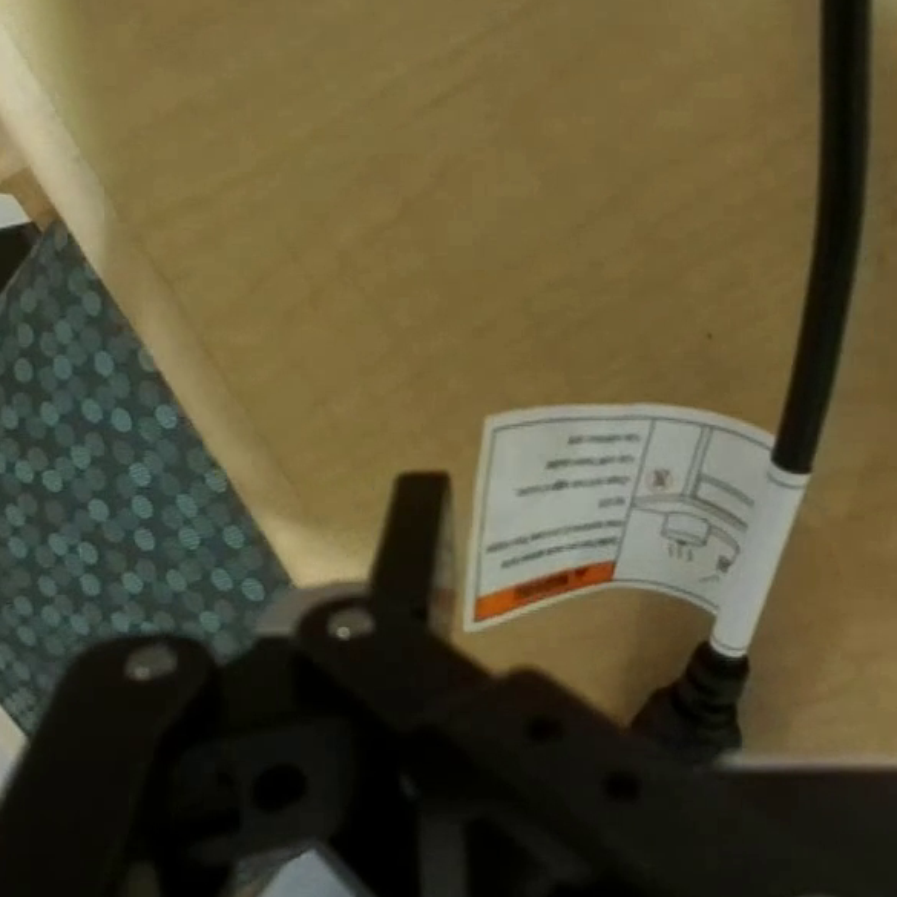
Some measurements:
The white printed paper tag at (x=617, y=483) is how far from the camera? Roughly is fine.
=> Close to 24 centimetres.
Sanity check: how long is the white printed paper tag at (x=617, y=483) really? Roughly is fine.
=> I'd put the white printed paper tag at (x=617, y=483) at 6 centimetres.
